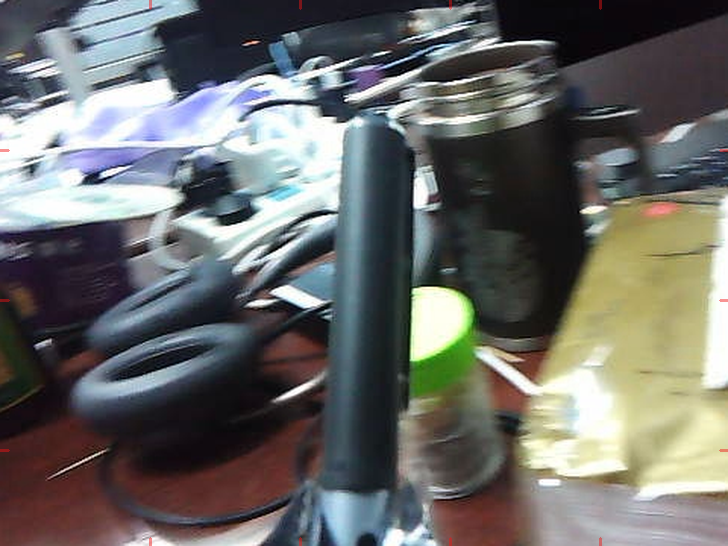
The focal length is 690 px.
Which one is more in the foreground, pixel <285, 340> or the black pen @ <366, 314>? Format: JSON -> {"value": "black pen @ <366, 314>"}
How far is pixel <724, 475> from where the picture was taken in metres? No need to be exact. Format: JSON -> {"value_m": 0.17}
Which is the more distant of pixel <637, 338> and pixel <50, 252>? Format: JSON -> {"value": "pixel <50, 252>"}
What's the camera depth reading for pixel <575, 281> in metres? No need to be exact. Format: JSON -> {"value_m": 0.37}
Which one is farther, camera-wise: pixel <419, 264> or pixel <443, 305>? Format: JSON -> {"value": "pixel <419, 264>"}
